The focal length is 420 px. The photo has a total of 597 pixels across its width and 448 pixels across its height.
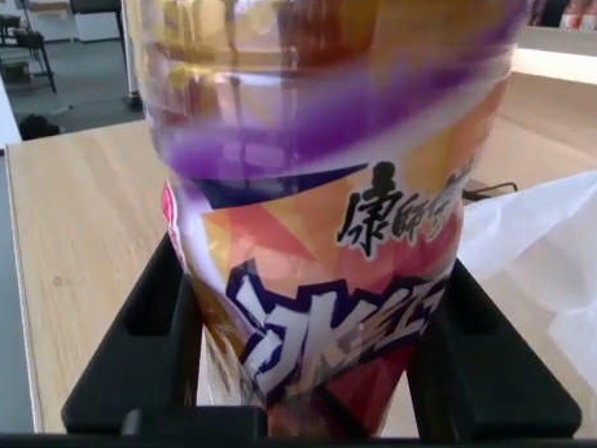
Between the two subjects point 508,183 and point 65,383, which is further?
point 508,183

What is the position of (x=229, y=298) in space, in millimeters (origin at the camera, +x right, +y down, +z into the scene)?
(-12, 13, 75)

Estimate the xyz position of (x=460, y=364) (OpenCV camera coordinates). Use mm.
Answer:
(28, 25, 76)

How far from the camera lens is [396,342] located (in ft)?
0.273

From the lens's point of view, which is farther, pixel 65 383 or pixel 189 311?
pixel 65 383

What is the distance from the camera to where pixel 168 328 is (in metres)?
0.082

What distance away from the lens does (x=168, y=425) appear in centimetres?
5.9

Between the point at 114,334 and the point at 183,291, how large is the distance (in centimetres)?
1.6

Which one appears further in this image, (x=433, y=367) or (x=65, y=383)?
(x=65, y=383)

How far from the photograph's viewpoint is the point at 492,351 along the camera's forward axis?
78 mm

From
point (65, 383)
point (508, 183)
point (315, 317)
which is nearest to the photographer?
point (315, 317)

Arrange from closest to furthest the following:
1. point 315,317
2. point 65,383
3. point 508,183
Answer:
1. point 315,317
2. point 65,383
3. point 508,183

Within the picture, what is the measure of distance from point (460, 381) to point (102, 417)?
58 mm

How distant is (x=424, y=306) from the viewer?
0.081 m

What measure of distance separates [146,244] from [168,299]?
279 mm

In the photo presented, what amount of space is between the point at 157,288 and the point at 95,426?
3.2cm

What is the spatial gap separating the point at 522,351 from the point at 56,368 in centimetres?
25.2

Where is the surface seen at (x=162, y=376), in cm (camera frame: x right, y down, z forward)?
(-2.3, 2.6, 6.9)

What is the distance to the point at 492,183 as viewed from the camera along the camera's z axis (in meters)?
0.463

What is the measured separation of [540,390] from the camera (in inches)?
2.81

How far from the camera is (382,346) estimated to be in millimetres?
82

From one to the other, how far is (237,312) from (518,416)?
48mm

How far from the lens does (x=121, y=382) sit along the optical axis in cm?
6.8
